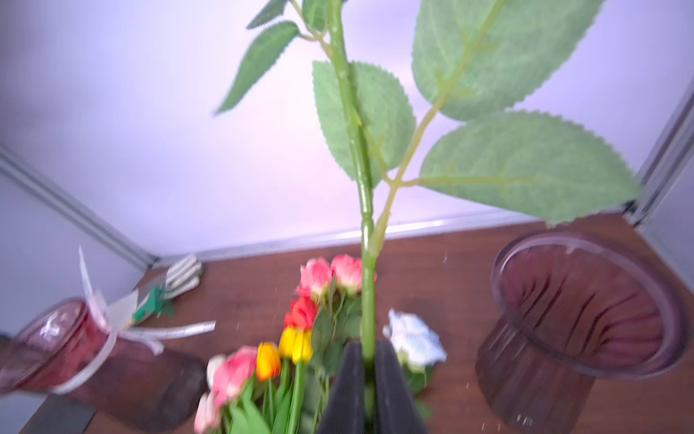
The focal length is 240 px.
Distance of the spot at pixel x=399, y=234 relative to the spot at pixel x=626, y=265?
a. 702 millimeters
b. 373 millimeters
b. 373 millimeters
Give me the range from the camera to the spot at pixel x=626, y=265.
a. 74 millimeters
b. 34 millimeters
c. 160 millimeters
c. 160 millimeters
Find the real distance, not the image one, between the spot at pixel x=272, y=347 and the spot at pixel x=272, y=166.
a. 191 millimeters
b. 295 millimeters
b. 295 millimeters
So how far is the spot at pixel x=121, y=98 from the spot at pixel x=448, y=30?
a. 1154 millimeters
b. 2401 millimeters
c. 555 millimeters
c. 555 millimeters
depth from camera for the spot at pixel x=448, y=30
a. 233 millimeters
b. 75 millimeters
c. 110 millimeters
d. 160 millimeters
b. 75 millimeters
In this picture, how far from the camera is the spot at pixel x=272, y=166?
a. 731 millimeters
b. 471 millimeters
b. 471 millimeters
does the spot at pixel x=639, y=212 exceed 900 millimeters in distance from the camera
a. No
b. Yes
a. No
